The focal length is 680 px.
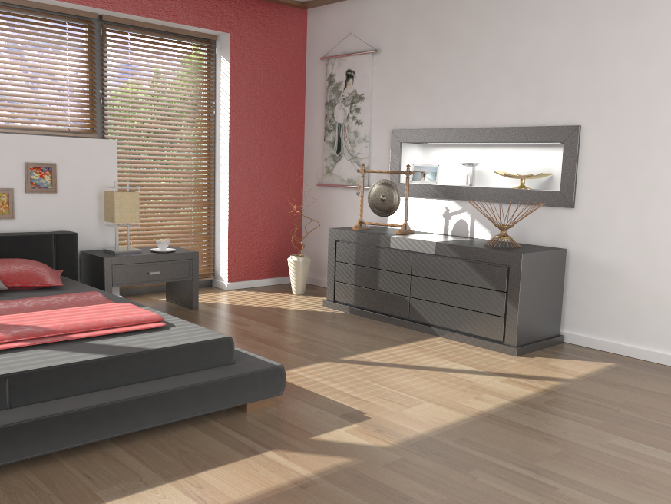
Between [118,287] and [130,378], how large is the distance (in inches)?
98.7

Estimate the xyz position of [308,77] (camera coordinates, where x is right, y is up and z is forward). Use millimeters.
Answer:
(-241, 1544, 6096)

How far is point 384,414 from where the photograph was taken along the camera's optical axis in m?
2.95

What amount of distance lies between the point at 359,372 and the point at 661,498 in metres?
1.65

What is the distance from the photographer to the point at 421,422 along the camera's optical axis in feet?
9.42

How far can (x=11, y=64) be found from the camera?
15.5ft

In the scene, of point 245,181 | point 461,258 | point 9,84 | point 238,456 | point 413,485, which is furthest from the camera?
point 245,181

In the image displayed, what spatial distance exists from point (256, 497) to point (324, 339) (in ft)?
6.82

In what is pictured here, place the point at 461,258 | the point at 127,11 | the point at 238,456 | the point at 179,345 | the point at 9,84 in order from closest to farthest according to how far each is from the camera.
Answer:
the point at 238,456, the point at 179,345, the point at 461,258, the point at 9,84, the point at 127,11

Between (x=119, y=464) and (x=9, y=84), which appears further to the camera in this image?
(x=9, y=84)

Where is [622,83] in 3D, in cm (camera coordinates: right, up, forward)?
(169, 99, 398)

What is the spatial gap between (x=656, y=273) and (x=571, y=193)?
71 centimetres

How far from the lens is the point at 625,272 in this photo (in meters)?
4.03

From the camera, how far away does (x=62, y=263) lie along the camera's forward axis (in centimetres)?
458

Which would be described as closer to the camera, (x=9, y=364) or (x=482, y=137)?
(x=9, y=364)

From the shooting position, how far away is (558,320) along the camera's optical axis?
4.27 metres

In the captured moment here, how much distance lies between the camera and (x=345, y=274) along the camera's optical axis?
16.6 feet

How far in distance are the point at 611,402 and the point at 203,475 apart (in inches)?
77.5

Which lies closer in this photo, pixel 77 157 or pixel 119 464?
pixel 119 464

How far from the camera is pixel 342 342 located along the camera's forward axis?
4170 millimetres

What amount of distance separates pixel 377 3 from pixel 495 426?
375 cm

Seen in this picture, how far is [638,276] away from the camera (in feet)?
13.0

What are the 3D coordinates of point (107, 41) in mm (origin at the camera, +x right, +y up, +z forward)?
(-1670, 1546, 5084)
